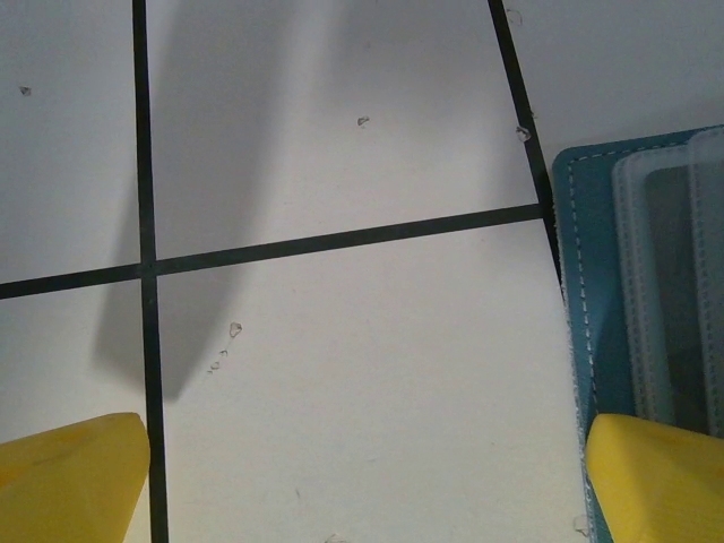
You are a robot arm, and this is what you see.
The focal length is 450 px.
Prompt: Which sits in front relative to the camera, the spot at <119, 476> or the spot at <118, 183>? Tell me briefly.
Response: The spot at <119, 476> is closer.

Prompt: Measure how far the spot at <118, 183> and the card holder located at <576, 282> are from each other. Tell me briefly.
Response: I'd say 11.5 cm.

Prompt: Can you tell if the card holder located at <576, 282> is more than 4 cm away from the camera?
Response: Yes.

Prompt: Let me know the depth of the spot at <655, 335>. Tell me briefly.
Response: Depth: 9.4 cm.

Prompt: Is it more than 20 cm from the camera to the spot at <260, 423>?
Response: No.

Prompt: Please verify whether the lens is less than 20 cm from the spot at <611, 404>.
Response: Yes.

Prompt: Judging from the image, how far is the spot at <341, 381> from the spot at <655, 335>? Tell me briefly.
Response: Straight line: 6.9 cm.

